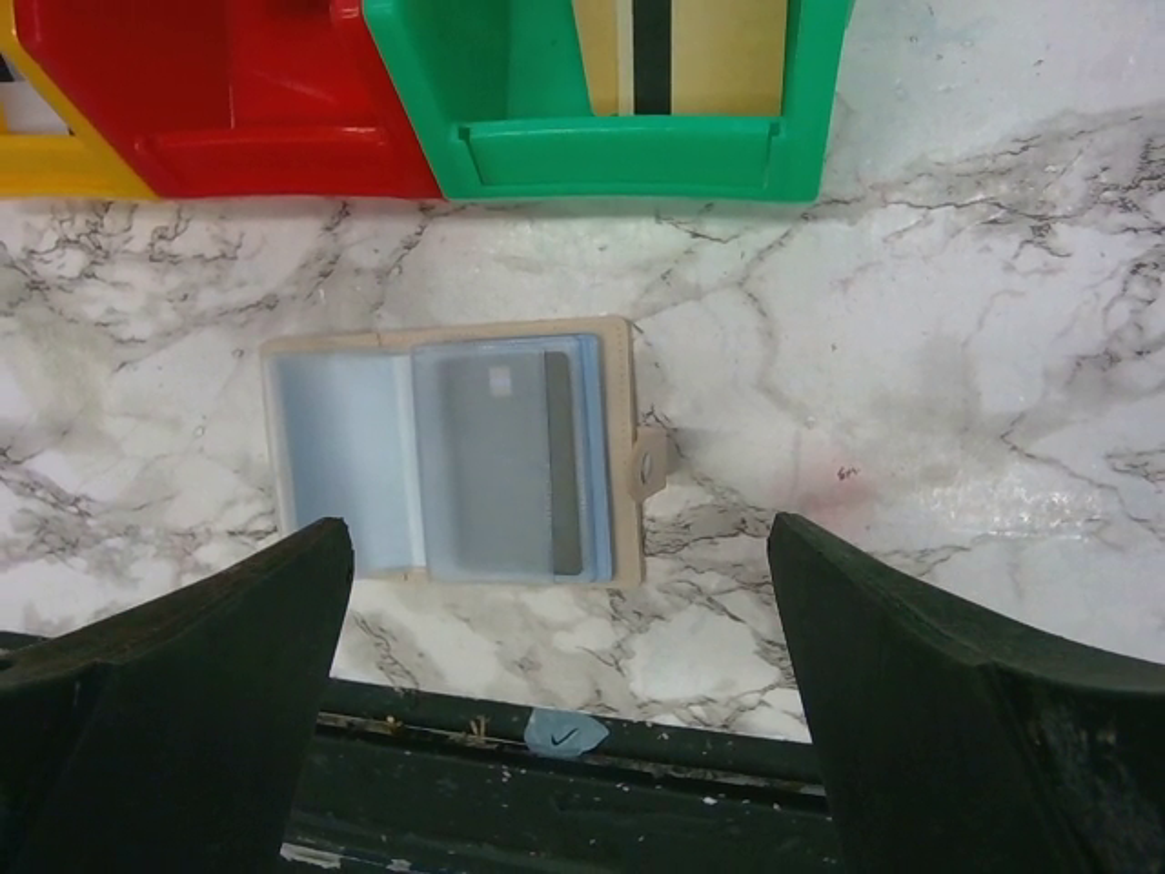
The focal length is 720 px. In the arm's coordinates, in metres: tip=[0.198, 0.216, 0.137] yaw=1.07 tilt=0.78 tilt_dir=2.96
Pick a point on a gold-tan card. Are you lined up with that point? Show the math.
Gold-tan card: at (701, 48)
Spot straight below the gripper: (666, 449)
Gap right in the image ≈ 0.012 m
Gap up in the image ≈ 0.133 m
Image right, in the arm's axes = (cos(yaw), sin(yaw)) = (cos(1.07), sin(1.07)) = (0.480, 0.877)
Image up, in the arm's axes = (-sin(yaw), cos(yaw)) = (-0.877, 0.480)
Move = gap right × image right + gap up × image up = 0.012 × (0.480, 0.877) + 0.133 × (-0.877, 0.480) = (-0.111, 0.074) m
Target = tip + move = (0.198, 0.216) + (-0.111, 0.074) = (0.087, 0.290) m
Length of the move = √((-0.111)² + 0.074²) = 0.133 m
Lined up (within 0.02 m)? 0.133 ≥ 0.02, so no
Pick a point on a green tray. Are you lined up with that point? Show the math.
Green tray: at (619, 155)
Spot straight below the gripper: (666, 449)
Gap right in the image ≈ -0.007 m
Gap up in the image ≈ 0.093 m
Image right, in the arm's axes = (cos(yaw), sin(yaw)) = (cos(1.07), sin(1.07)) = (0.480, 0.877)
Image up, in the arm's axes = (-sin(yaw), cos(yaw)) = (-0.877, 0.480)
Move = gap right × image right + gap up × image up = -0.007 × (0.480, 0.877) + 0.093 × (-0.877, 0.480) = (-0.085, 0.039) m
Target = tip + move = (0.198, 0.216) + (-0.085, 0.039) = (0.113, 0.255) m
Length of the move = √((-0.085)² + 0.039²) = 0.094 m
Lined up (within 0.02 m)? 0.094 ≥ 0.02, so no
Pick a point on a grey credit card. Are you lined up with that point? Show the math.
Grey credit card: at (501, 456)
Spot straight below the gripper: (666, 449)
Gap right in the image ≈ -0.064 m
Gap up in the image ≈ -0.004 m
Image right, in the arm's axes = (cos(yaw), sin(yaw)) = (cos(1.07), sin(1.07)) = (0.480, 0.877)
Image up, in the arm's axes = (-sin(yaw), cos(yaw)) = (-0.877, 0.480)
Move = gap right × image right + gap up × image up = -0.064 × (0.480, 0.877) + (-0.004) × (-0.877, 0.480) = (-0.027, -0.058) m
Target = tip + move = (0.198, 0.216) + (-0.027, -0.058) = (0.171, 0.158) m
Length of the move = √((-0.027)² + (-0.058)²) = 0.064 m
Lined up (within 0.02 m)? 0.064 ≥ 0.02, so no
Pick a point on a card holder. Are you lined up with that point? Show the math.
Card holder: at (344, 456)
Spot straight below the gripper: (666, 449)
Gap right in the image ≈ -0.130 m
Gap up in the image ≈ -0.005 m
Image right, in the arm's axes = (cos(yaw), sin(yaw)) = (cos(1.07), sin(1.07)) = (0.480, 0.877)
Image up, in the arm's axes = (-sin(yaw), cos(yaw)) = (-0.877, 0.480)
Move = gap right × image right + gap up × image up = -0.130 × (0.480, 0.877) + (-0.005) × (-0.877, 0.480) = (-0.058, -0.116) m
Target = tip + move = (0.198, 0.216) + (-0.058, -0.116) = (0.140, 0.100) m
Length of the move = √((-0.058)² + (-0.116)²) = 0.130 m
Lined up (within 0.02 m)? 0.130 ≥ 0.02, so no
